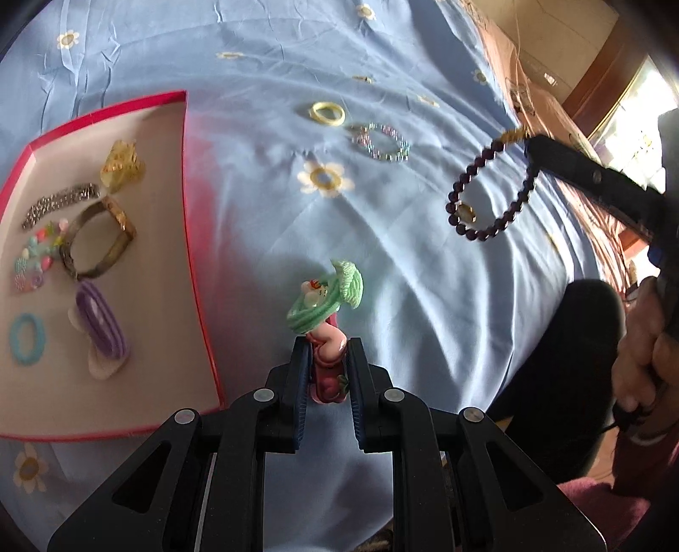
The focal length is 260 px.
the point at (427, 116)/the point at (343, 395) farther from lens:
the point at (427, 116)
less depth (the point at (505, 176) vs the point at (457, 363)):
the point at (457, 363)
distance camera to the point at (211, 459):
61 millimeters
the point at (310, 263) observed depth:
151 millimeters
